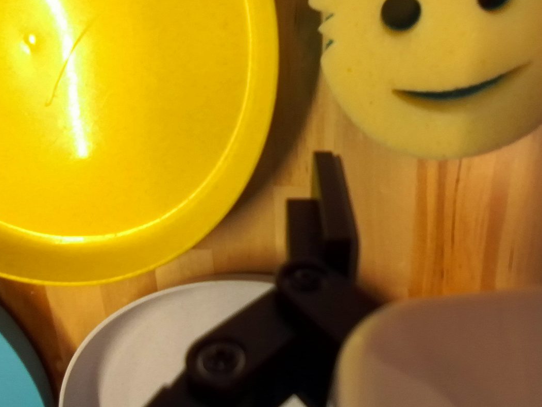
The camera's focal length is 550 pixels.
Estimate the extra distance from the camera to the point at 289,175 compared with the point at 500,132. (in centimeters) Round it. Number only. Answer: 7
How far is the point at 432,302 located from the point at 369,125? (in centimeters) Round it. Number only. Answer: 14
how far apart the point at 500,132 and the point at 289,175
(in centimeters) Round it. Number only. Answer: 10
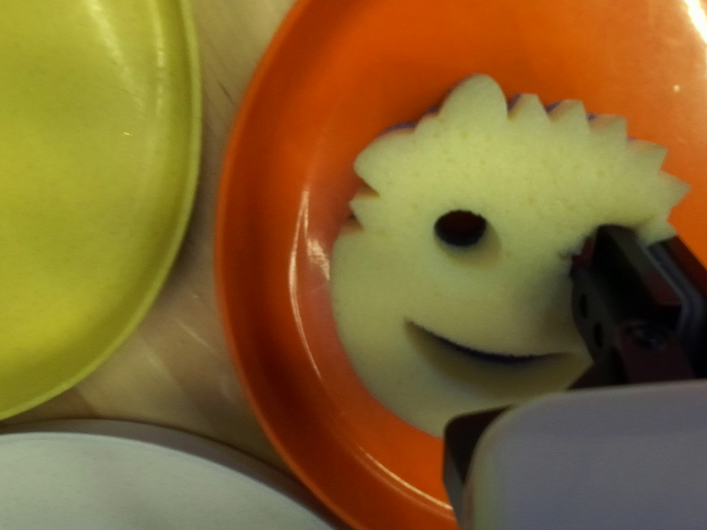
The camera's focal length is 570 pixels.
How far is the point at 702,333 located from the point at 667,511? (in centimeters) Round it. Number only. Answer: 7
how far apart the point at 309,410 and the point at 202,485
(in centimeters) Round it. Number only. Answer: 6
